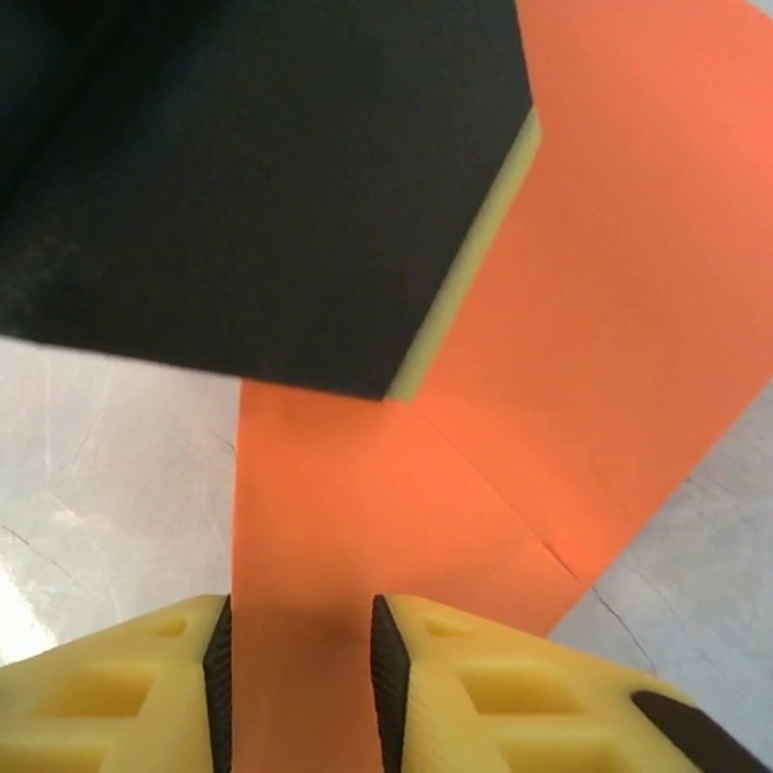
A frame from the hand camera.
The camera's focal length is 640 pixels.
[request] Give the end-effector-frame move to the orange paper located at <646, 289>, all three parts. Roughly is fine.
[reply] 70 mm right, 34 mm up and 57 mm forward to reach the orange paper located at <646, 289>.
